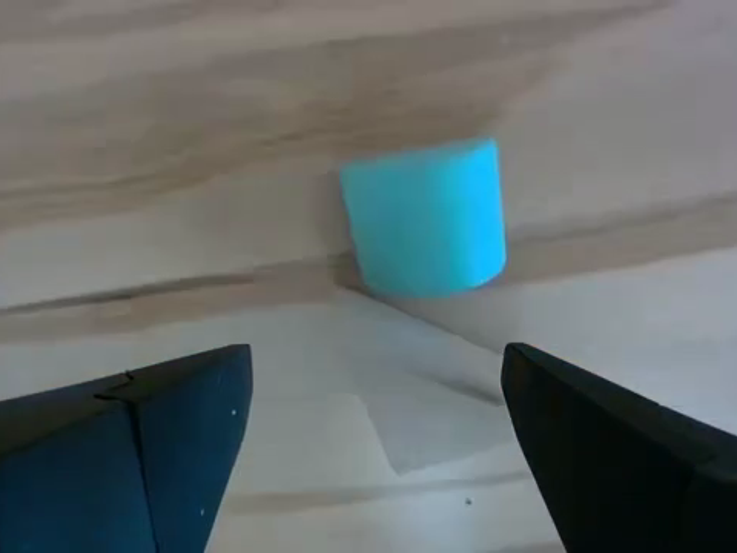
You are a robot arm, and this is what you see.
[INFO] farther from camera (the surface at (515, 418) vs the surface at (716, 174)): the surface at (716, 174)
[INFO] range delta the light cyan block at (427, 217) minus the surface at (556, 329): -37 mm
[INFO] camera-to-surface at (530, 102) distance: 120 mm
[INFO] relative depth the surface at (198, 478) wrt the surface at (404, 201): -37 mm
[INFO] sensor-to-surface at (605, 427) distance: 75 mm
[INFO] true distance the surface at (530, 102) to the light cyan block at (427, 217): 38 mm
